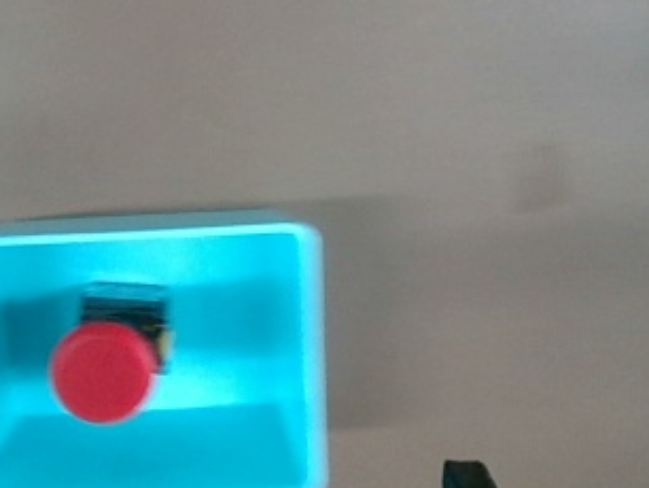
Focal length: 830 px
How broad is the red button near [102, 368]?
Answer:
4 centimetres
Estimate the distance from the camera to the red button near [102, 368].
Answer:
31 centimetres
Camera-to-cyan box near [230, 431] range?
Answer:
37 centimetres
